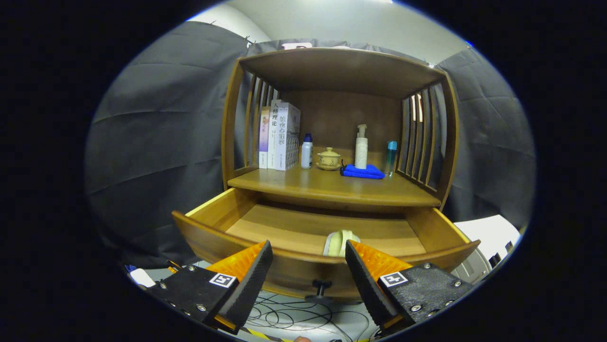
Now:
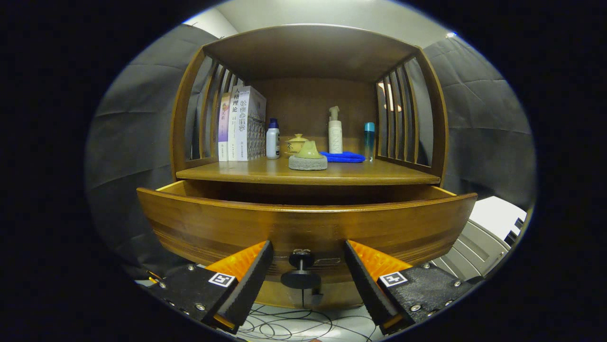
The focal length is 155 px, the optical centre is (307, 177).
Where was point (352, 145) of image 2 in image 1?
[375, 159]
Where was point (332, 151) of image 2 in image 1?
[357, 165]
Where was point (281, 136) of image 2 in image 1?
[314, 147]
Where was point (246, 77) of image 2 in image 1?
[281, 88]
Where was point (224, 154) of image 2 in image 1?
[264, 162]
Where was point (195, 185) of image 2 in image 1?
[242, 191]
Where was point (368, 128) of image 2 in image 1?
[391, 146]
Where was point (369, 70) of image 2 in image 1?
[397, 89]
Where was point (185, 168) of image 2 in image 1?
[234, 176]
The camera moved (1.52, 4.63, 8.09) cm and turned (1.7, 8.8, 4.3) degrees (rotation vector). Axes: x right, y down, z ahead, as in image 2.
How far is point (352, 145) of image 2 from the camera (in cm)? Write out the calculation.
Same point in image 1: (375, 159)
Lens distortion: too large to triangulate
Depth by eye ~ 55.8 cm
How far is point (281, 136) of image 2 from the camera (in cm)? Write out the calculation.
Same point in image 1: (314, 147)
Lens distortion: too large to triangulate
Depth by eye ~ 55.2 cm
